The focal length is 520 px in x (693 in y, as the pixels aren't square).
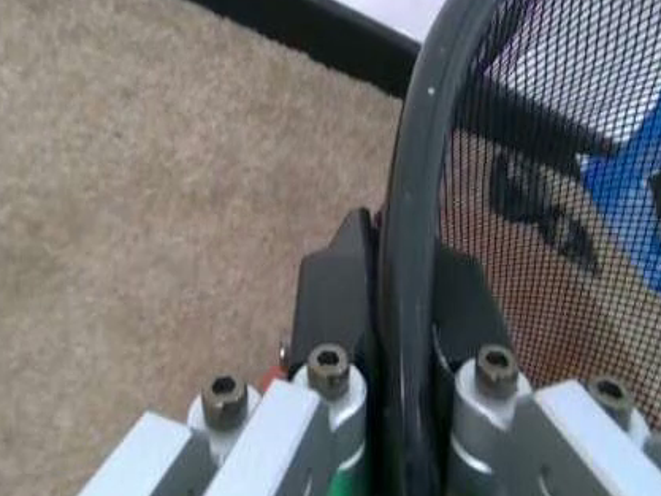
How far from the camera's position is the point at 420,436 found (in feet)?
0.30

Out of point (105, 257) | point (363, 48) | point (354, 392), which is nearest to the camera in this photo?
point (354, 392)

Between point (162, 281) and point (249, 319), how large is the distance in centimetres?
6.1

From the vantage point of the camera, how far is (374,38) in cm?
42.0

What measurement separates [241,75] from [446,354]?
35.8 cm

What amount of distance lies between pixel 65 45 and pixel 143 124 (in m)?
0.07

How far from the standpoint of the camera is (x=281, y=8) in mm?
412

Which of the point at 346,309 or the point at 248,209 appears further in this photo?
the point at 248,209

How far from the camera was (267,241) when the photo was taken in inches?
15.09

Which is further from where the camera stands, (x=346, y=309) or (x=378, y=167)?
(x=378, y=167)

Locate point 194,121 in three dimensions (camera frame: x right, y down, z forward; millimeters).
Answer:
(-103, -72, 391)

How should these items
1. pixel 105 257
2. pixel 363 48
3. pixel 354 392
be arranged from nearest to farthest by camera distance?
pixel 354 392
pixel 105 257
pixel 363 48

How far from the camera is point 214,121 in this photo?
0.40 meters

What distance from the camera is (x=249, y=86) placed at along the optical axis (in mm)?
417

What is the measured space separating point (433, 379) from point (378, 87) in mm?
385

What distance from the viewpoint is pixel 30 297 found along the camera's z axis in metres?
0.31

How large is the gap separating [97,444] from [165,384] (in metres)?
0.05

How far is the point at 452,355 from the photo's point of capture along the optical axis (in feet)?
0.31

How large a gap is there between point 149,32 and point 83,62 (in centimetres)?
5.3

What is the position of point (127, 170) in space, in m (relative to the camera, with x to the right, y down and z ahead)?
(-0.141, -0.041, 0.359)

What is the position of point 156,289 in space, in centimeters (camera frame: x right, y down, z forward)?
(-11.5, 2.0, 34.1)

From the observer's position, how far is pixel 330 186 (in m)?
0.42
